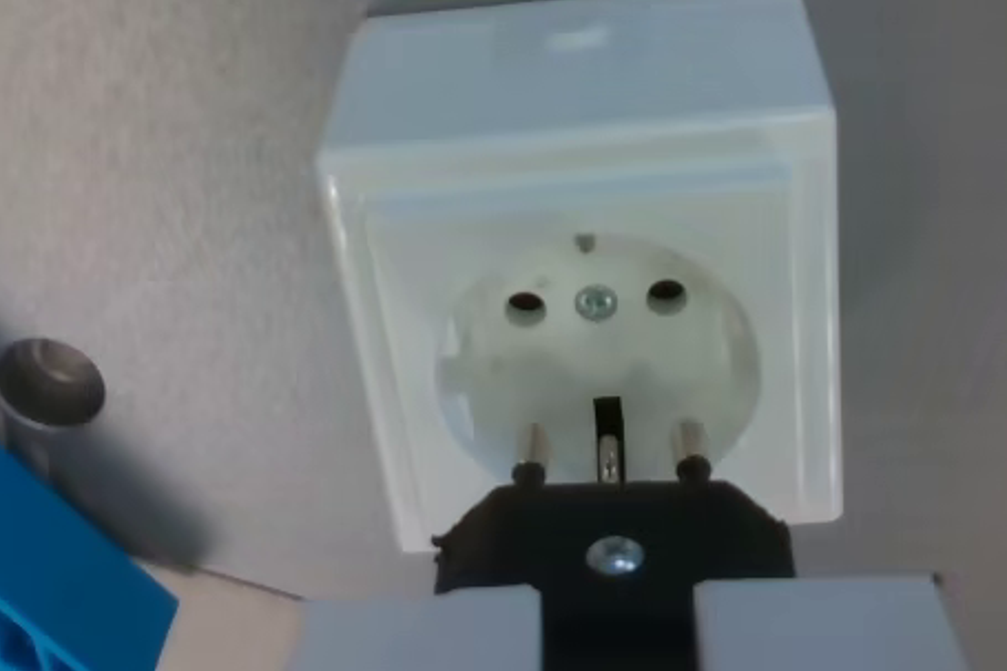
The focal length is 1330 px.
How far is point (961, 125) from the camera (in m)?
0.20
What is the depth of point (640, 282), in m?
0.18
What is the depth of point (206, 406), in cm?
22.9
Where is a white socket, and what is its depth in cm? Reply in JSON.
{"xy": [583, 156], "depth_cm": 15.4}
